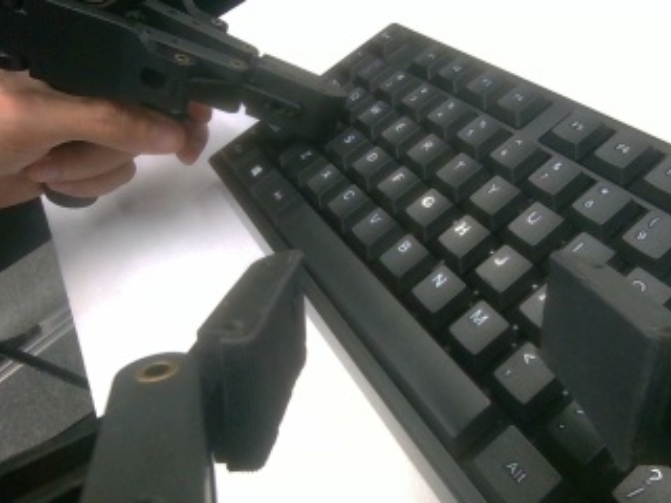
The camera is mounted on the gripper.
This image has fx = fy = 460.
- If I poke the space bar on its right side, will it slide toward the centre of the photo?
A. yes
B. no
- A.
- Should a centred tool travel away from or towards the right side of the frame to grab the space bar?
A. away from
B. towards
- B.
